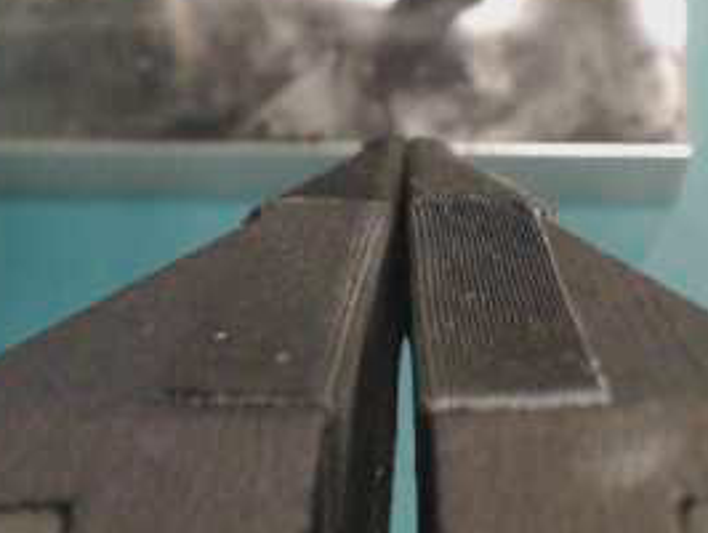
- Less than 0.7 m from the camera: is that where point (171, 121) is? Return a boolean.
= true
- depth from camera for point (65, 297)
Report lengths in m. Digits only.
= 0.321
- How far is point (33, 233) away from point (65, 297)? Report lengths in m. Digits only.
= 0.015
- Depth to point (17, 139), please. Report lengths in m. Digits only.
= 0.313
- How much distance separates the camera from point (411, 110)? Report lengths in m. Digits only.
= 0.309
- What's the distance from my viewpoint to point (427, 11)? Report lengths in m. Digits only.
= 0.319
- Say whether point (33, 233) is located less than 0.1 m from the camera that shot this. Return a boolean.
= false
